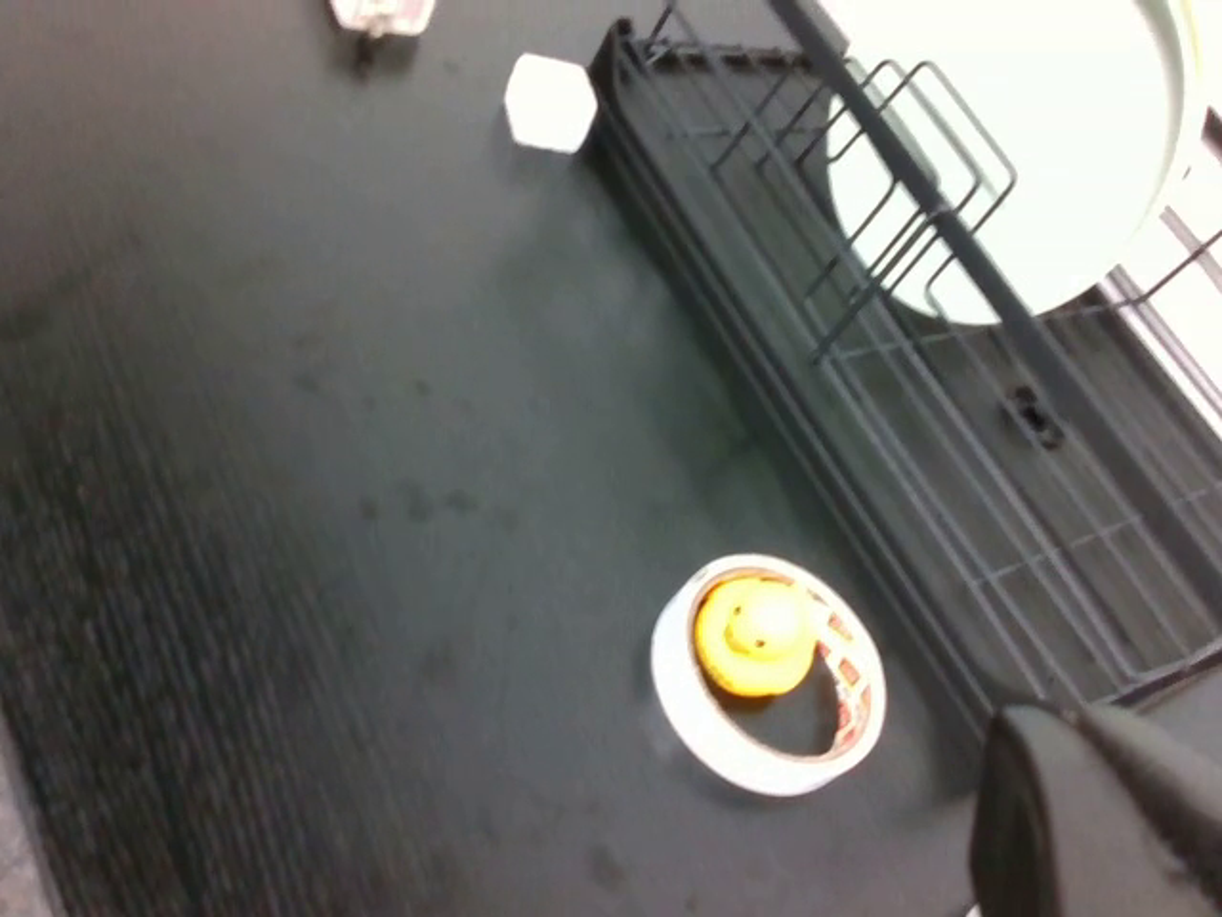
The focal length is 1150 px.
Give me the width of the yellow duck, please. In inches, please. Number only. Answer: 1.9
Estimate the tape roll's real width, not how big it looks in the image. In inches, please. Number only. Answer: 3.6
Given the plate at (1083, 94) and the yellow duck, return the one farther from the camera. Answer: plate
